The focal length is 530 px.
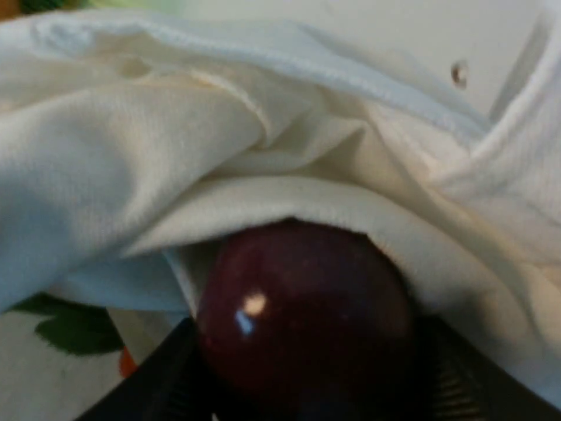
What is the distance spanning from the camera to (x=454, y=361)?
0.285ft

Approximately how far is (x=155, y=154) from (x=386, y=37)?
17.0 cm

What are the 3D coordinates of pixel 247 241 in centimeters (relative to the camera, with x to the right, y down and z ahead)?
(-0.6, 0.6, 10.0)

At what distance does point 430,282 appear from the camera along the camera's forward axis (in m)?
0.10

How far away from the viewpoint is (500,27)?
231 mm

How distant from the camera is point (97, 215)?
102 millimetres

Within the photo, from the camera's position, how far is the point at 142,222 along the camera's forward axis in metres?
0.10

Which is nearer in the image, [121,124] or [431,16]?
[121,124]

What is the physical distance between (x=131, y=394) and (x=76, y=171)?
1.71 inches

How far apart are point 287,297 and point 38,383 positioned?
9.69 inches

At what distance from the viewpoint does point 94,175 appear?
0.10m

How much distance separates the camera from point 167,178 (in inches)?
4.05

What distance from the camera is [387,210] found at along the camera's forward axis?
0.10m

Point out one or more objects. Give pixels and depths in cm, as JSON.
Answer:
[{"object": "dark eggplant", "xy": [307, 316], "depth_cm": 8.8}]

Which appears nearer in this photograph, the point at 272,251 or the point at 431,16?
the point at 272,251

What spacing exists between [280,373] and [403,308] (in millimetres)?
26

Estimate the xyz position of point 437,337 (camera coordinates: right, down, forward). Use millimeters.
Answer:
(29, 23, 96)
